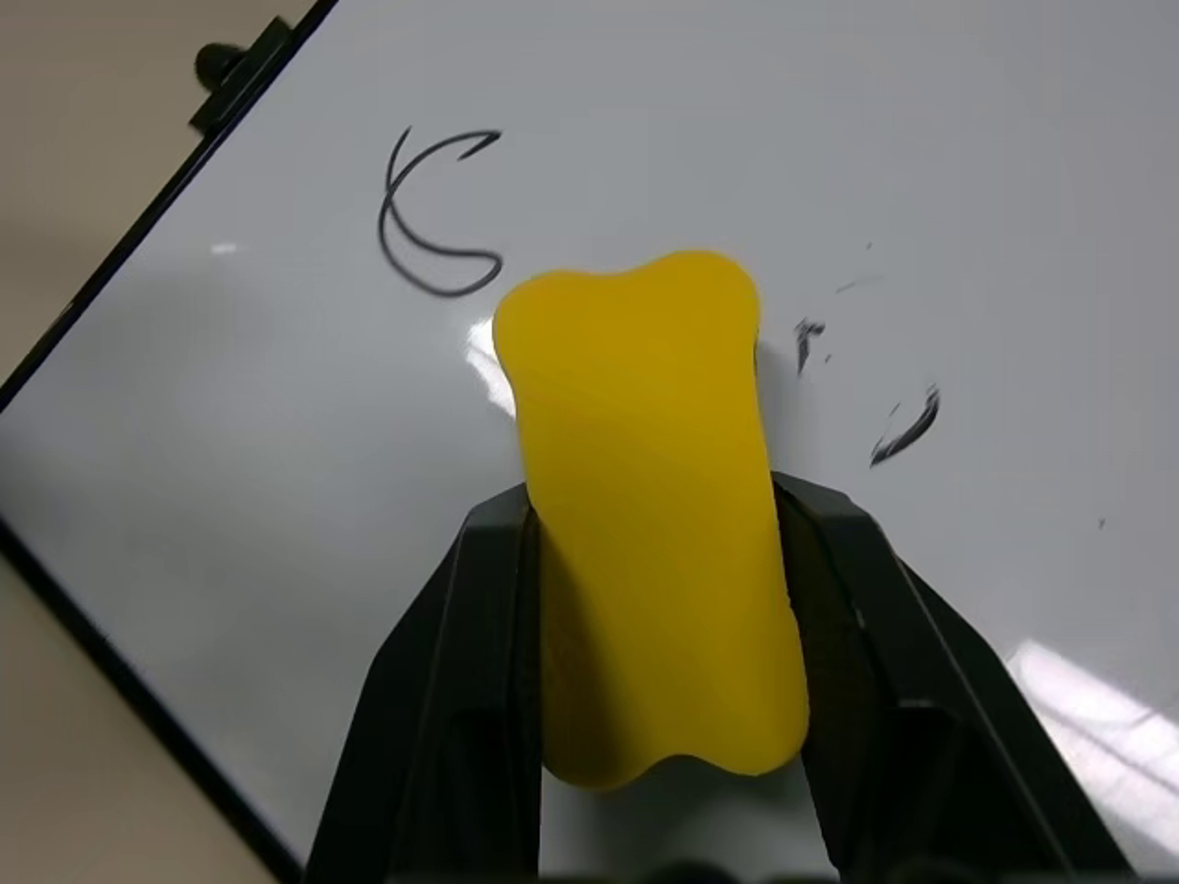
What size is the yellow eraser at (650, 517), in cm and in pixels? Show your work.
Real span ≈ 6.1 cm
Edge pixels: (621, 272), (678, 753)
Span in the image = sqrt((678 - 621)^2 + (753 - 272)^2) = 484 px
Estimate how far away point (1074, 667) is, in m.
0.095
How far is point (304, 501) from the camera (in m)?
0.129
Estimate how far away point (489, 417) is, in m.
0.125
